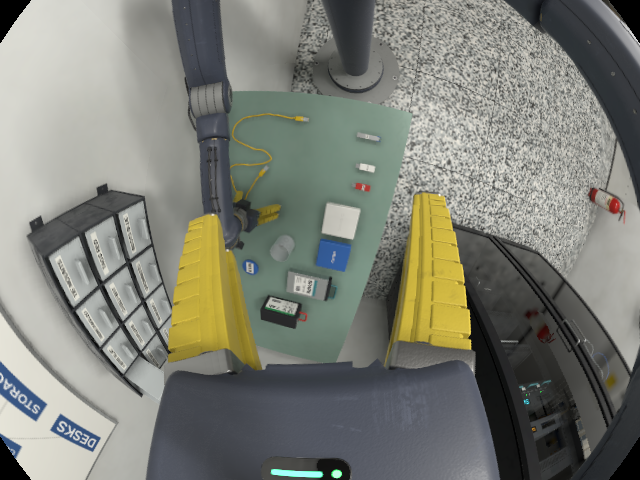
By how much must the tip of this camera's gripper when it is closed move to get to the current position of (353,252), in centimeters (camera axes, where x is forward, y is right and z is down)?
(61.6, 11.6, 5.0)

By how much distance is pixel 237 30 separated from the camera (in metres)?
0.529

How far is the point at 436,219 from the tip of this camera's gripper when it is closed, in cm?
7.5

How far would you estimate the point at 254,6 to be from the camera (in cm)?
52.7

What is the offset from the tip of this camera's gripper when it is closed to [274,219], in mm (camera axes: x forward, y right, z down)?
(609, -152, -62)

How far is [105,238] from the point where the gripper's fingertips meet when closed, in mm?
358

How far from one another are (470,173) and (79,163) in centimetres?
186.8

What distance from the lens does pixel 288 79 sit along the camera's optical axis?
115.7 cm

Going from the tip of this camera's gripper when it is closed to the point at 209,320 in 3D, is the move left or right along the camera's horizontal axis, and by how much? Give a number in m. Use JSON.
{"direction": "left", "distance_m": 0.036}

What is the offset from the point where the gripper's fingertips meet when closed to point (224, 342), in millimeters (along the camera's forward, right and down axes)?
(-84, -28, 41)

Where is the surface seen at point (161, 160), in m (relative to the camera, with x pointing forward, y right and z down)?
(0.473, -0.422, -0.211)

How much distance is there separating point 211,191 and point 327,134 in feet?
1.171

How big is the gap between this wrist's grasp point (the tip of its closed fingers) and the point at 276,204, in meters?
0.590

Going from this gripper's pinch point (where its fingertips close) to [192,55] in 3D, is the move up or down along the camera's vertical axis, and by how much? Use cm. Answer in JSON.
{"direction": "up", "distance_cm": 36.3}

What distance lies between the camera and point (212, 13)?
0.238 m

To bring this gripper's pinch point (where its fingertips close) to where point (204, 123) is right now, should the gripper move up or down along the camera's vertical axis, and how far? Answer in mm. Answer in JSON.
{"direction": "up", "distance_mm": 264}

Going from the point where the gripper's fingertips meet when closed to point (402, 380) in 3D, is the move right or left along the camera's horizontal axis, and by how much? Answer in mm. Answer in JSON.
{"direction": "right", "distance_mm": 22}

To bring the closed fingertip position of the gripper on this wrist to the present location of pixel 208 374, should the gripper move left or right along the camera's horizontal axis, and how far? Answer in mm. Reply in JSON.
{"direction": "left", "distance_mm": 29}

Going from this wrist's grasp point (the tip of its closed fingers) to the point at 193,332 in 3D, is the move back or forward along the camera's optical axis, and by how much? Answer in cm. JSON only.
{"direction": "back", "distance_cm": 8.2}

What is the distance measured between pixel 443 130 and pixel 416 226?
1519 mm
